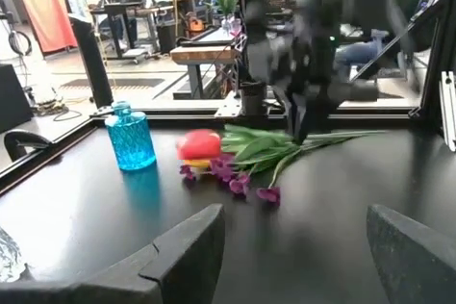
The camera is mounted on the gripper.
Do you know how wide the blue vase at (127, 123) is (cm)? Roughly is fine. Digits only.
6
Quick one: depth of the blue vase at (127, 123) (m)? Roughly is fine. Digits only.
0.50
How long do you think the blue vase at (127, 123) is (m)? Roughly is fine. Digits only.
0.11
